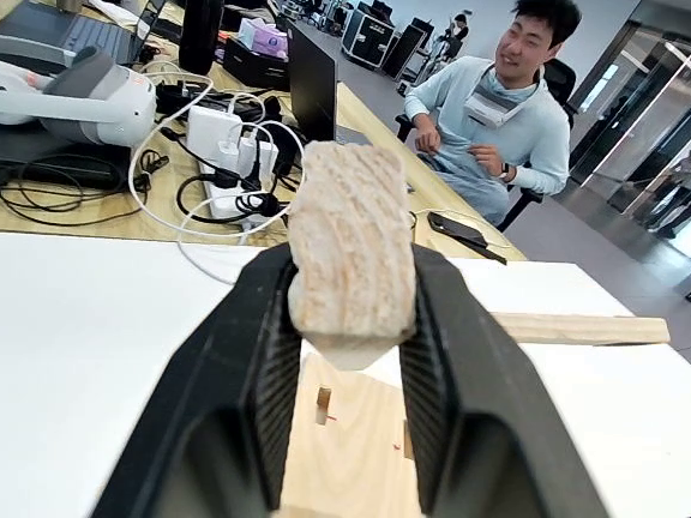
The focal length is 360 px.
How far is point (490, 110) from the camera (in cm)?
133.1
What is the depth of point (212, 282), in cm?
44.3
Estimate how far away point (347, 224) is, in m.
0.076
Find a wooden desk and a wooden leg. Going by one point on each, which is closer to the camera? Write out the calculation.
Wooden desk: pixel (79, 229), depth ≈ 42.4 cm
Wooden leg: pixel (348, 244), depth ≈ 7.4 cm
Comparison: 7.4 < 42.4
Answer: wooden leg
